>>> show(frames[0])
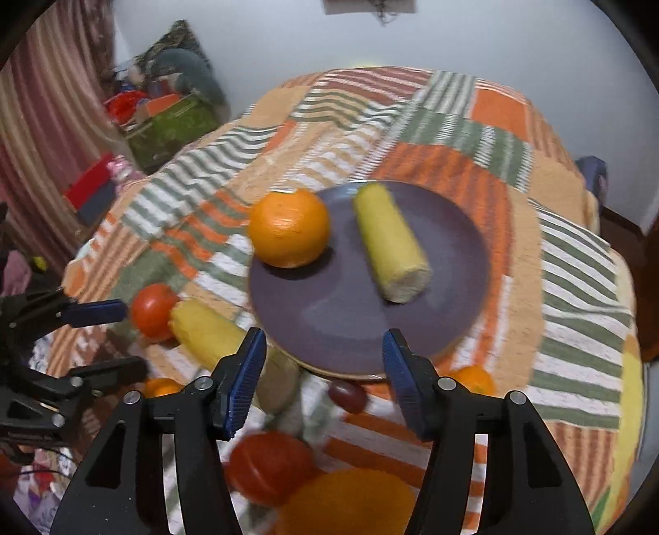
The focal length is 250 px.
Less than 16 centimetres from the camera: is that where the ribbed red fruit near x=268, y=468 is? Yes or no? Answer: Yes.
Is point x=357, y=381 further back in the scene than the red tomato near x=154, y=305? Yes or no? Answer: No.
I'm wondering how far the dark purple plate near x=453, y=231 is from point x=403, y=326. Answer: About 9.4 centimetres, straight-line.
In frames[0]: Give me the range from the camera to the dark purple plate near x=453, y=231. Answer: The camera is 19.0 centimetres from the dark purple plate near x=453, y=231.
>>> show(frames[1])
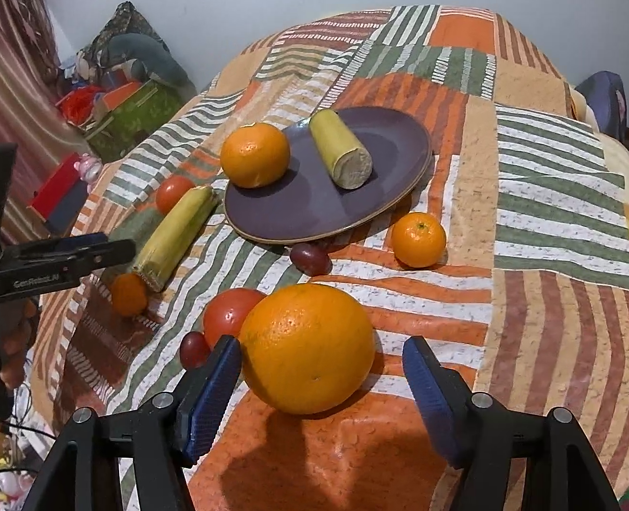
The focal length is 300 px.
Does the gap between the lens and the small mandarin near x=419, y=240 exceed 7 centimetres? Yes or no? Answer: Yes.
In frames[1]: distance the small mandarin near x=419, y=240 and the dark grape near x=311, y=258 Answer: Roughly 6.9 centimetres in a straight line.
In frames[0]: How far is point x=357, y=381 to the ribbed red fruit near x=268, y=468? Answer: They're about 7.4 centimetres apart.
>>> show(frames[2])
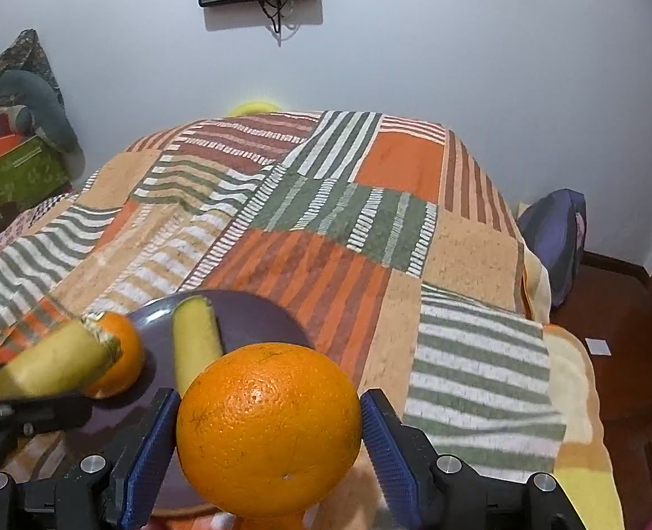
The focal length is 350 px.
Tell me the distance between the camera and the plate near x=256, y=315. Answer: Somewhere near 26.8 centimetres.
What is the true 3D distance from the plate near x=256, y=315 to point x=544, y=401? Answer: Best guess: 24.6 centimetres.
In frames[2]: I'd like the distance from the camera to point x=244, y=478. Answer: It's roughly 8.5 centimetres from the lens.
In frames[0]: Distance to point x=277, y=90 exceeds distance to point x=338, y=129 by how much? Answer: It's 8.2 centimetres deeper.
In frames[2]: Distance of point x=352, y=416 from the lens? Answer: Around 10.3 centimetres.
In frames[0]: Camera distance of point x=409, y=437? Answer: It's about 11.3 centimetres away.
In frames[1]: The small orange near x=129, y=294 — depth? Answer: Its depth is about 21.0 centimetres.
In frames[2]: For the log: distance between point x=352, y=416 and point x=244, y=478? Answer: The distance is about 3.9 centimetres.
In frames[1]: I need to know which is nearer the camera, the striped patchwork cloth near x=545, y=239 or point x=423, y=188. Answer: The striped patchwork cloth near x=545, y=239, by the look of it.
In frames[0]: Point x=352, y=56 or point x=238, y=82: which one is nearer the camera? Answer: Point x=352, y=56, it seems.
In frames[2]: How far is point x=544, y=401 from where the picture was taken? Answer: Approximately 22.4 centimetres.
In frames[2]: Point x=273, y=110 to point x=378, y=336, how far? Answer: Just about 113.5 centimetres.
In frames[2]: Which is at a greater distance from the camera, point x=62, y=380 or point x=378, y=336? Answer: I think point x=378, y=336.
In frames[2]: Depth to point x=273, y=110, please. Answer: Estimated at 118.6 centimetres.
